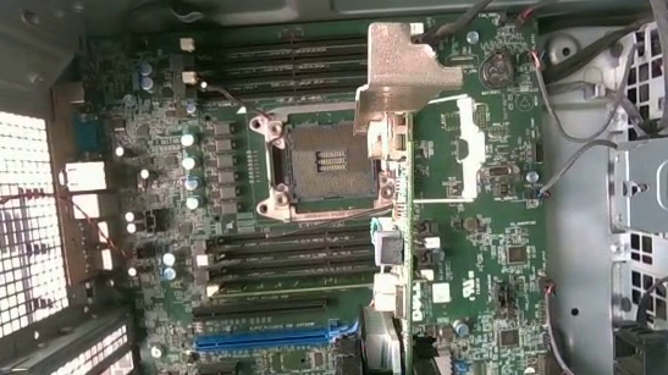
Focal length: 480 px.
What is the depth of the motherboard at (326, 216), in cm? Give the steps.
True size ≈ 27.7 cm
Edge pixels: (123, 229), (540, 204)
Size in pixels = √((540 - 123)² + (229 - 204)²) = 418 px
Depth = focal length · true size / size in pixels = 480 · 27.7 / 418 = 31.8 cm
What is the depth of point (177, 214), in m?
0.322
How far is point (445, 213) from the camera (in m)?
0.326
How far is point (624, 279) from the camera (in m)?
0.345
